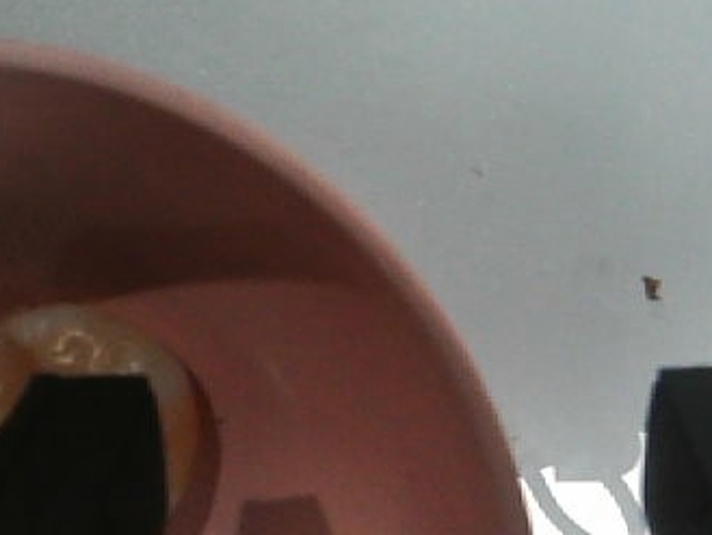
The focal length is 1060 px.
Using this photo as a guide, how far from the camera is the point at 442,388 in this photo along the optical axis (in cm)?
13.1

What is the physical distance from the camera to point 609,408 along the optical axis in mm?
180

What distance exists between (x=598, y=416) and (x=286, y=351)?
0.055 metres

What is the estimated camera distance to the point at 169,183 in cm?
14.3

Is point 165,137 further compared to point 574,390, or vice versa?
point 574,390

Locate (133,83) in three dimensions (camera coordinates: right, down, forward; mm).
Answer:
(-26, -21, 122)

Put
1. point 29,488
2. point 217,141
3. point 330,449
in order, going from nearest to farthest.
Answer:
point 29,488 → point 217,141 → point 330,449

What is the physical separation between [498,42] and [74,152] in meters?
0.074

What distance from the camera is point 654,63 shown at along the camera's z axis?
0.577 feet

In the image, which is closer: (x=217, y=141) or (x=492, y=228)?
(x=217, y=141)

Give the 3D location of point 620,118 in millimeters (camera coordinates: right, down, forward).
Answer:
(44, -25, 177)

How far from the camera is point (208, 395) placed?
17.1 cm

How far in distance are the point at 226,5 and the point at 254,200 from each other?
52 mm

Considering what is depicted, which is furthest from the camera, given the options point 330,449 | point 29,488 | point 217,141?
point 330,449

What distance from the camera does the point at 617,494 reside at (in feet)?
0.593

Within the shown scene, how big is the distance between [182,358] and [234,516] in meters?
0.026

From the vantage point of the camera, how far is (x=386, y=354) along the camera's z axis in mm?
141

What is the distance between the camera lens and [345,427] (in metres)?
0.157

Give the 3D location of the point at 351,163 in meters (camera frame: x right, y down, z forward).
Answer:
(-0.001, -0.017, 0.178)

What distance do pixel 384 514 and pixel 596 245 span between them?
58mm

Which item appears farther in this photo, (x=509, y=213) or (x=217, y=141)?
(x=509, y=213)

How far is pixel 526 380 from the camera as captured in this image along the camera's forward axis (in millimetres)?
180

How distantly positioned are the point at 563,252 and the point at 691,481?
0.254 feet
